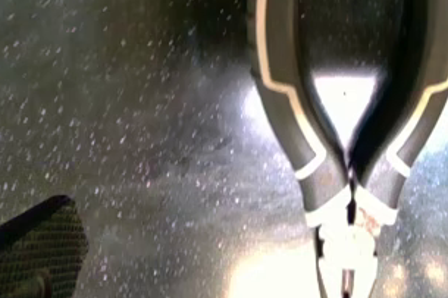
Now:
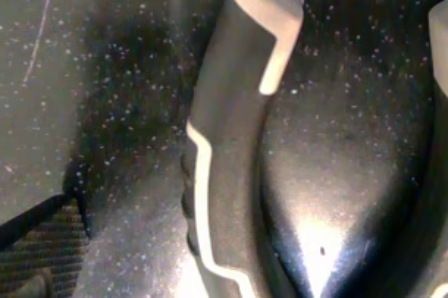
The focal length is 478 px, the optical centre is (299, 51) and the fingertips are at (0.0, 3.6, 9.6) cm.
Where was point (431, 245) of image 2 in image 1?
[417, 63]
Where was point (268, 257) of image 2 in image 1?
[307, 86]
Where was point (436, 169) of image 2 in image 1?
[417, 11]
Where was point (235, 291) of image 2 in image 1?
[287, 102]
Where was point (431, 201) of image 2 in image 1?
[415, 33]
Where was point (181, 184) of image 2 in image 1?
[243, 37]
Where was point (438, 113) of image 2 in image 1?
out of view
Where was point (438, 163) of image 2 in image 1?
[417, 7]
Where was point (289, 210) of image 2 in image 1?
[318, 62]
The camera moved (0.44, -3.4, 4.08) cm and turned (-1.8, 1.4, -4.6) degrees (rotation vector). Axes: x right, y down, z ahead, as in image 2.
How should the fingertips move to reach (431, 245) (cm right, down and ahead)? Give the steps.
Same point in image 1: (417, 63)
Lens distortion: small
Corrected for the turn = (417, 63) rotated by (1.8, -1.4, 4.6) degrees = (404, 57)
Shift in y = 57 − 245 = -188 px
Pixels from centre = 57 − 51 = 6 px
Depth = (focal length × move down − pixels from centre × move ahead) / shift = (478 × (-3.4) − 6 × 4.08) / (-188) = (-1625.2 − 24.48) / (-188) = -1649.68 / (-188) = 8.8 cm
Right of the camera = (x − centre x) × depth / focal length = (431 − 299) × 8.8 / 478 = 2.4 cm
Down from the camera = (y − centre y) × depth / focal length = (245 − 51) × 8.8 / 478 = 3.6 cm
From the fingertips = (right, down, depth) − fingertips = (2.4, 3.6, 8.8) − (0.0, 3.6, 9.6) = (2.4, 0.0, -0.8) cm
If I closed now, would that point be between the fingertips? maybe
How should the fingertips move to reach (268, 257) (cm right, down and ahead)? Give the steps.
Same point in image 1: (307, 86)
Lens distortion: small
Corrected for the turn = (307, 86) rotated by (1.8, -1.4, 4.6) degrees = (293, 71)
Shift in y = 71 − 257 = -186 px
Pixels from centre = 71 − 51 = 20 px
Depth = (focal length × move down − pixels from centre × move ahead) / shift = (478 × (-3.4) − 20 × 4.08) / (-186) = (-1625.2 − 81.6) / (-186) = -1706.8 / (-186) = 9.2 cm
Right of the camera = (x − centre x) × depth / focal length = (268 − 299) × 9.2 / 478 = -0.6 cm
Down from the camera = (y − centre y) × depth / focal length = (257 − 51) × 9.2 / 478 = 4.0 cm
From the fingertips = (right, down, depth) − fingertips = (-0.6, 4.0, 9.2) − (0.0, 3.6, 9.6) = (-0.6, 0.4, -0.4) cm
If I closed now, would that point be between the fingertips? yes
